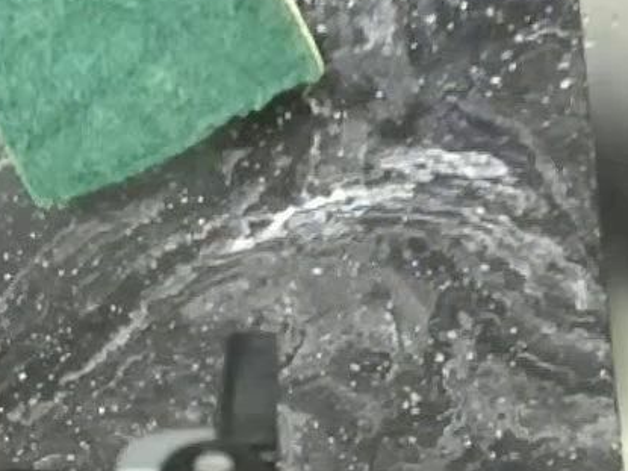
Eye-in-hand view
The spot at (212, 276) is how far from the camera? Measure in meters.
about 0.290m

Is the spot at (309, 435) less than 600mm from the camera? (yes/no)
yes

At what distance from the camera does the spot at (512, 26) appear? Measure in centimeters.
about 27.1cm

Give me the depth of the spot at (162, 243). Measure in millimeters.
about 288mm

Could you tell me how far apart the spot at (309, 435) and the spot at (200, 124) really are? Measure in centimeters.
about 9.4cm

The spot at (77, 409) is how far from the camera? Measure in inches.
about 11.9in

